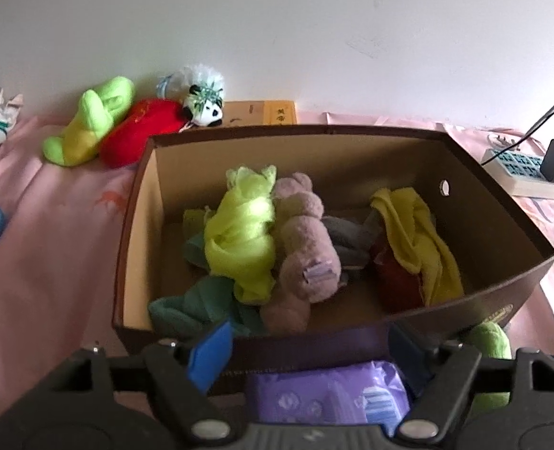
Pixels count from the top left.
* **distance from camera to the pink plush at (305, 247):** 9.9 inches.
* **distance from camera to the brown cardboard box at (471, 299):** 7.5 inches.
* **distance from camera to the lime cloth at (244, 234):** 10.5 inches.
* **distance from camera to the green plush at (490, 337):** 8.6 inches.
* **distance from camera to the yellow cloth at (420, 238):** 13.1 inches.
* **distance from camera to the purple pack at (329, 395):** 7.6 inches.
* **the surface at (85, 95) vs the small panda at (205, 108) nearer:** The surface at (85, 95).
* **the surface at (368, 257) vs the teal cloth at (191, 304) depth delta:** 2.4 inches.
